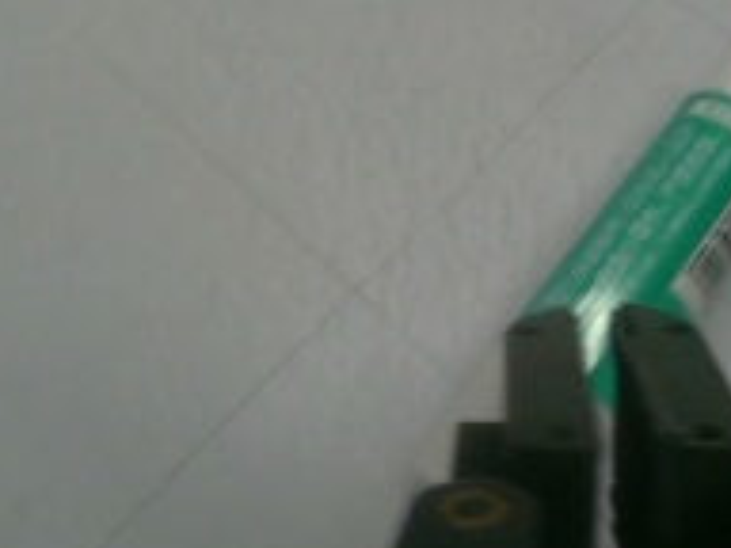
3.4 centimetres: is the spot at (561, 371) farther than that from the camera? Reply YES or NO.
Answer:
YES.
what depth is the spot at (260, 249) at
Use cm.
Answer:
Depth: 17.6 centimetres.
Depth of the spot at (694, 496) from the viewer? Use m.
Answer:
Around 0.068 metres.
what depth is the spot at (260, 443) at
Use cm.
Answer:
16.1 centimetres, roughly.
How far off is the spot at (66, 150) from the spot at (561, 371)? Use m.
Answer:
0.146 metres
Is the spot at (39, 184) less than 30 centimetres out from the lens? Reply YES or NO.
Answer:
YES.
